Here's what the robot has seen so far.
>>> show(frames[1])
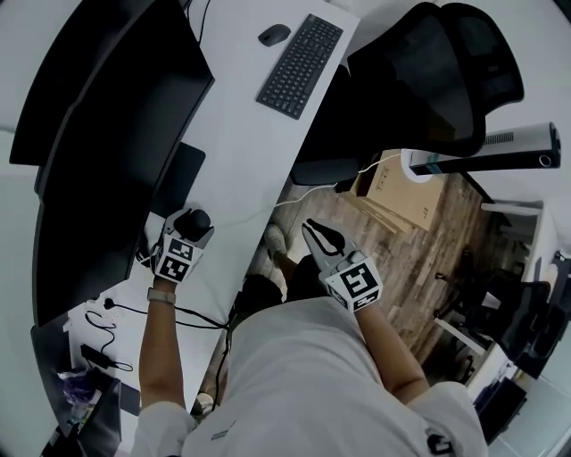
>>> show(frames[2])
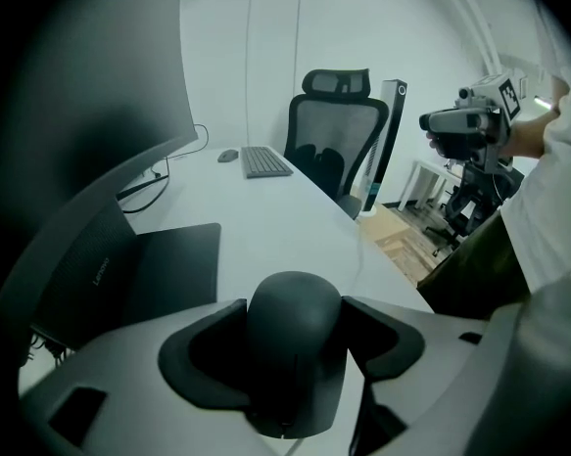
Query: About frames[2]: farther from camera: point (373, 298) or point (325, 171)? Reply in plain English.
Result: The farther one is point (325, 171).
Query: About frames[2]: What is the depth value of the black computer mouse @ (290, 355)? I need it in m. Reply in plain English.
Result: Maybe 0.076m.
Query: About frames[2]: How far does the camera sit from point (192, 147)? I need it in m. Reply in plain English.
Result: It's roughly 0.785m from the lens.
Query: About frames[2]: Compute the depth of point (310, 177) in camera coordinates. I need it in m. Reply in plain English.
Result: Roughly 0.783m.
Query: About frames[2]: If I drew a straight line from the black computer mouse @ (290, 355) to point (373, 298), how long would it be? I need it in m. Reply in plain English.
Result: 0.124m or so.
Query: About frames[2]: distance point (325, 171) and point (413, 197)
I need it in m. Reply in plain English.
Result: About 2.006m, straight-line.
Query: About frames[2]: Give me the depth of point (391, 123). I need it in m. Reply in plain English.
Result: It's roughly 0.572m from the lens.
